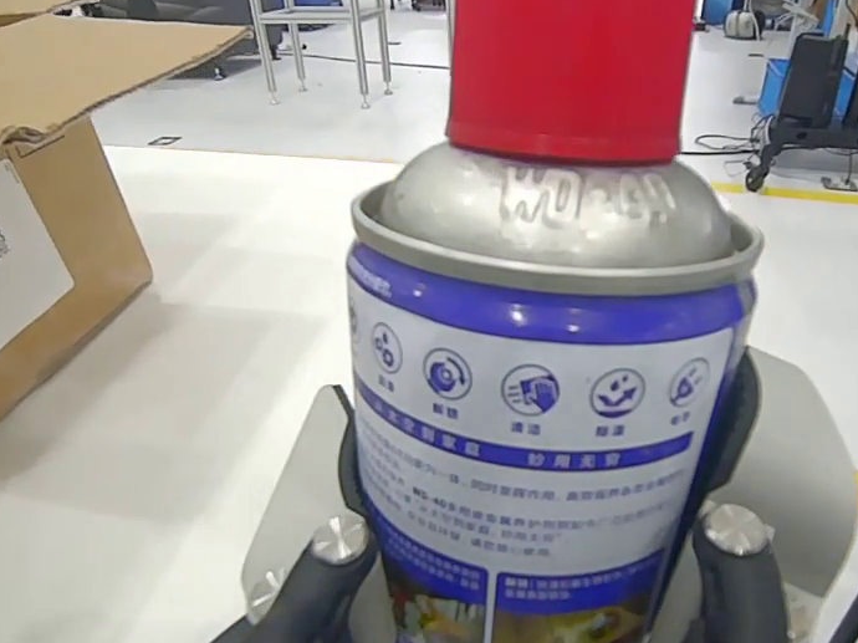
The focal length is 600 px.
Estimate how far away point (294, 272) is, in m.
0.406
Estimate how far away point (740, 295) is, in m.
0.083
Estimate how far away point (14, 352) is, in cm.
30.1
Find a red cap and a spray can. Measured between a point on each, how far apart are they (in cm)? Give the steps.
Red cap: pixel (573, 24), depth ≈ 7.0 cm
Spray can: pixel (551, 292), depth ≈ 7.2 cm
Difference in the image plane ≈ 3.3 cm
Depth difference = 7.2 - 7.0 = 0.2 cm
Total distance = sqrt(difference in the image plane^2 + depth difference^2) = sqrt(3.3^2 + 0.2^2) = 3.3 cm
